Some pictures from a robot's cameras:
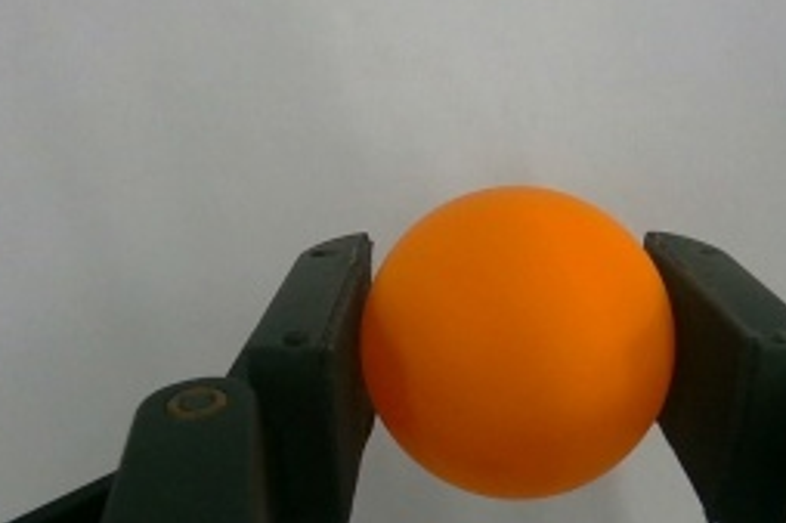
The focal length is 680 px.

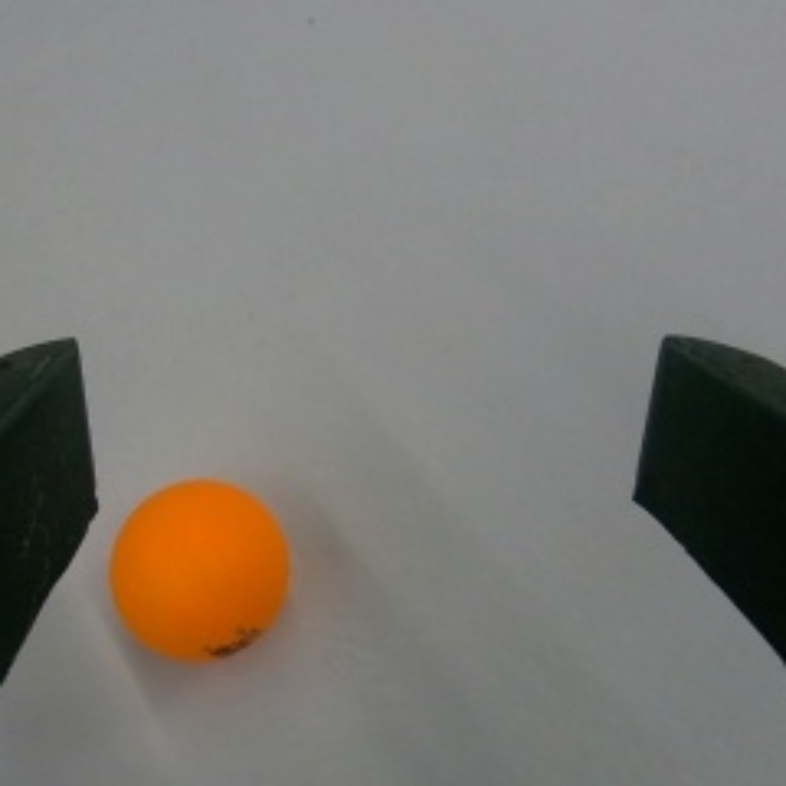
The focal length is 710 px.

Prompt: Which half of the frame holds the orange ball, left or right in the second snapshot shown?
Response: left

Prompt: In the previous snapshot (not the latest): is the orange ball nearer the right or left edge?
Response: right

